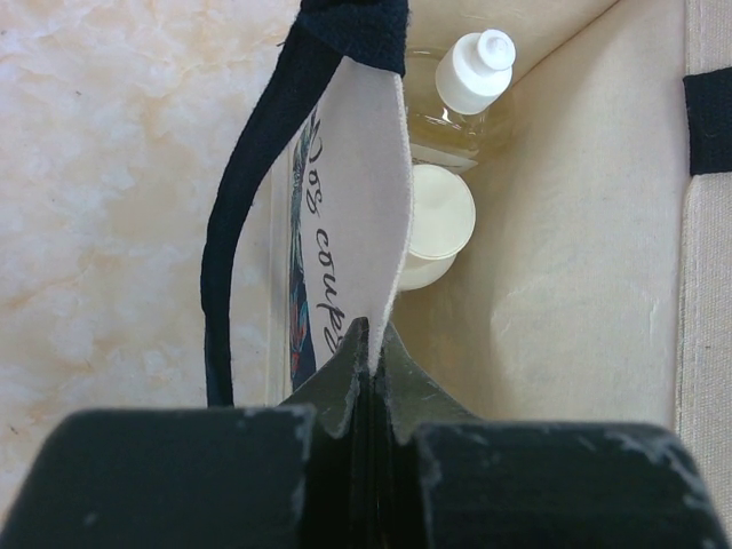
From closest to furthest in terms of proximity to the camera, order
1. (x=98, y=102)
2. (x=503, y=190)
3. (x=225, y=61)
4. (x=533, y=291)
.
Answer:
1. (x=533, y=291)
2. (x=503, y=190)
3. (x=98, y=102)
4. (x=225, y=61)

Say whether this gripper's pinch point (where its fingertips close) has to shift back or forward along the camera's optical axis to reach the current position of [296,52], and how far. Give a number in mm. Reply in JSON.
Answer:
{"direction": "back", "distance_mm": 24}

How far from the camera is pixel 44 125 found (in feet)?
0.99

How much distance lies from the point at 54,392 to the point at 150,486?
0.33 m

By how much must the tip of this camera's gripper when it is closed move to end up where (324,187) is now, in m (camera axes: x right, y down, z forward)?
(-0.017, -0.049, 0.003)

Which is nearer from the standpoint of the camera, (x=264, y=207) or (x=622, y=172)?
(x=622, y=172)

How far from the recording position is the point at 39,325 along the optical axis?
0.946ft

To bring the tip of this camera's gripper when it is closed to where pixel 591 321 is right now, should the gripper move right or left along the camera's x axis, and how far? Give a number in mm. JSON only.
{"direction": "right", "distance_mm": 95}

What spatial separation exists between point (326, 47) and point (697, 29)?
0.496ft

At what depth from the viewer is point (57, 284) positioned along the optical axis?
0.964 feet

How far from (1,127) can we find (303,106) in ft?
0.92

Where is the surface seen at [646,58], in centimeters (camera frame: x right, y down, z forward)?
(11.5, -9.0, 18.4)

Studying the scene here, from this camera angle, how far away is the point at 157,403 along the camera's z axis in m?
0.30

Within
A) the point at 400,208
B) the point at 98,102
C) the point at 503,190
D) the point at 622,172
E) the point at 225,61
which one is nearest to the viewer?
the point at 400,208

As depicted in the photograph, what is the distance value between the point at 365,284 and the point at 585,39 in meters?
0.17

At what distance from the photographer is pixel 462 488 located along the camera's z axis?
1.19 inches

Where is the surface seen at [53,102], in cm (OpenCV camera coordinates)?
(-22.0, -11.9, 30.4)

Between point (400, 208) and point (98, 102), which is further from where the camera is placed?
point (98, 102)

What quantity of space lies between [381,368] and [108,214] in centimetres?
28.3

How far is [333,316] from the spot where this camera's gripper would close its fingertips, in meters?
0.02

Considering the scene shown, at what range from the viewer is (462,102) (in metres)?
0.19

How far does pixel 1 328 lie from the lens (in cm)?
28.2

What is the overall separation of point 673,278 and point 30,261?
36.3cm

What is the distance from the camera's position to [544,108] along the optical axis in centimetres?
22.2

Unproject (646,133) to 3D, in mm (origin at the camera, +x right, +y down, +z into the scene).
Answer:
(114, -59, 183)

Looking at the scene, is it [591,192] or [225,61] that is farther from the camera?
[225,61]

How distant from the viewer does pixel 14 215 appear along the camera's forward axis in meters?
0.29
